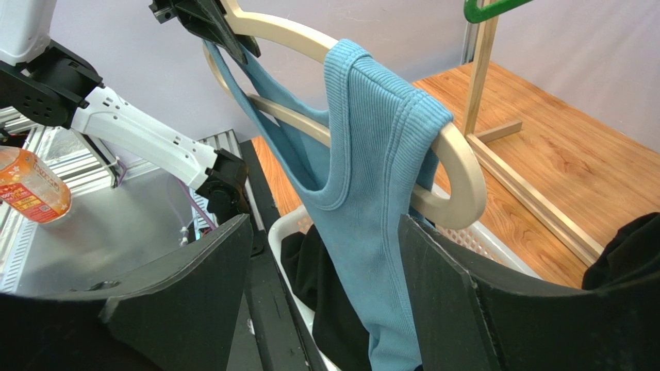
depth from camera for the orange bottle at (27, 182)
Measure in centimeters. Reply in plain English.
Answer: The orange bottle at (27, 182) has a depth from the camera of 66 cm.
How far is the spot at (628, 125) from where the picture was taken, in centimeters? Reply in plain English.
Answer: The spot at (628, 125) appears at a camera distance of 66 cm.
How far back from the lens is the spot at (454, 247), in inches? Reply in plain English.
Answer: The distance between the lens and the spot at (454, 247) is 4 in.
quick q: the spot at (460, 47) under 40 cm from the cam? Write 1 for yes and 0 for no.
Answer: 0
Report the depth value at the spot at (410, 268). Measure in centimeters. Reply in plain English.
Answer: Along the camera's viewing axis, the spot at (410, 268) is 13 cm out.
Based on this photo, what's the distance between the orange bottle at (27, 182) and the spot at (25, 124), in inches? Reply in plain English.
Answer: The distance of the orange bottle at (27, 182) from the spot at (25, 124) is about 14 in.
